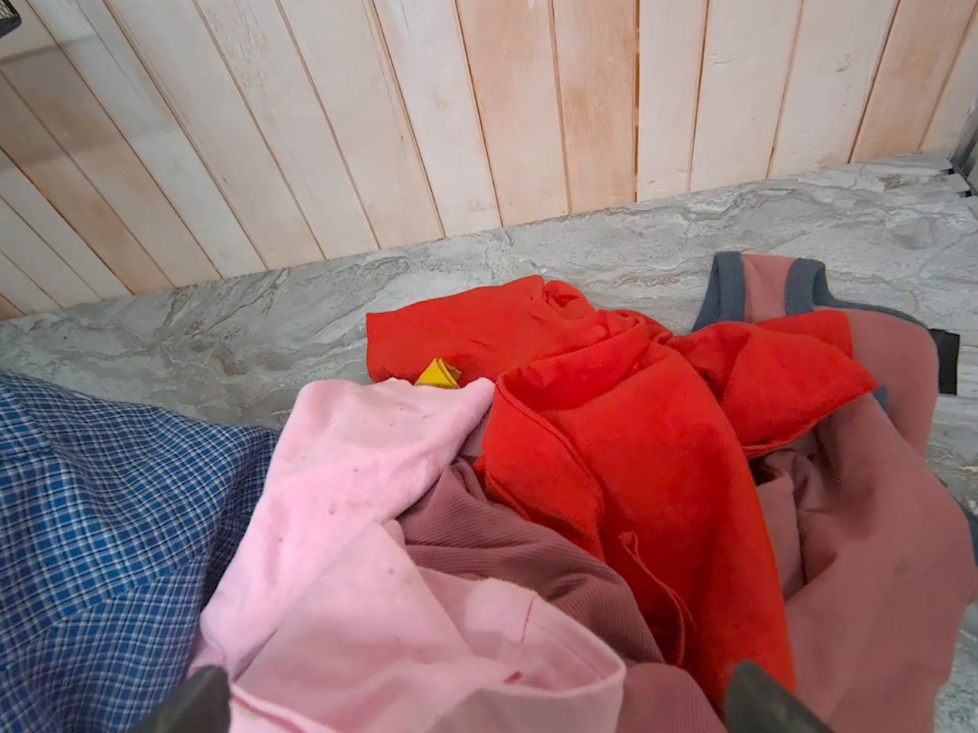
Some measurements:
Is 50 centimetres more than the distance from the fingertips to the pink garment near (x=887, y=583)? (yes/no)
yes
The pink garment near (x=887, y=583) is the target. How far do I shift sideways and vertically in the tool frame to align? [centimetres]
17.6 centimetres to the right and 7.3 centimetres down
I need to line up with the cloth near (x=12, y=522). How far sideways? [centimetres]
17.5 centimetres to the left
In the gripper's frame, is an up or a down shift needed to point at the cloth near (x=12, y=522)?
down
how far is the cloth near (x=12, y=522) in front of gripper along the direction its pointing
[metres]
~0.094 metres
